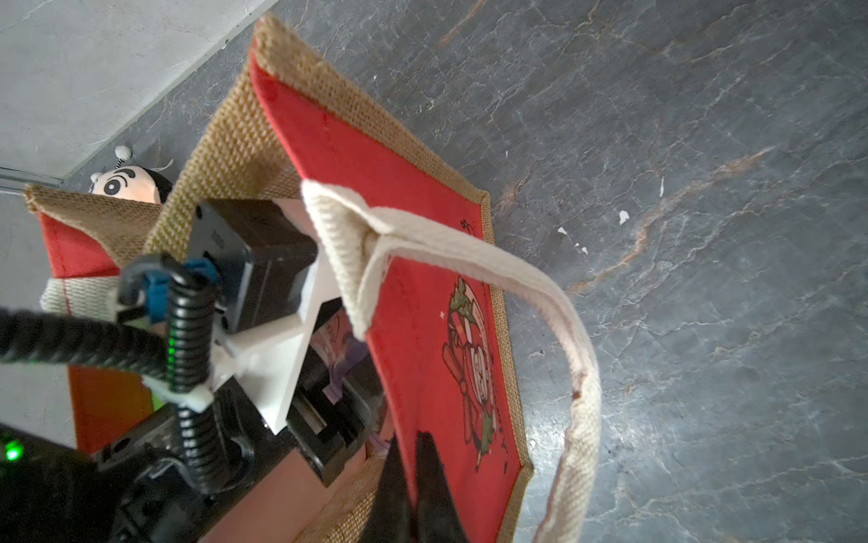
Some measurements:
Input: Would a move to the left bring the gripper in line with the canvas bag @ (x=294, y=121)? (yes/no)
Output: Yes.
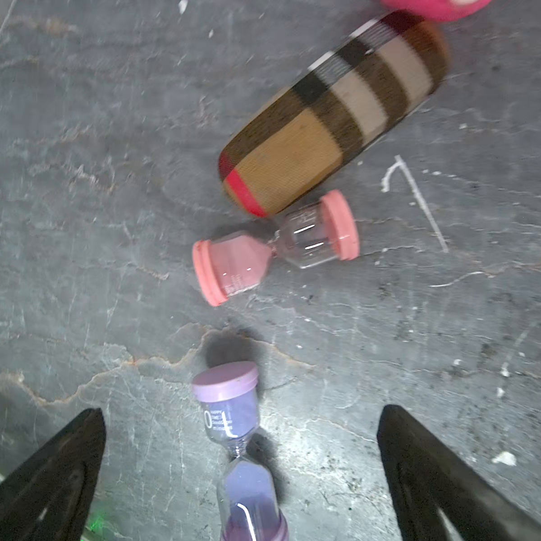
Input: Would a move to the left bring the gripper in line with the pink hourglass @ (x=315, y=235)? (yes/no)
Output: No.
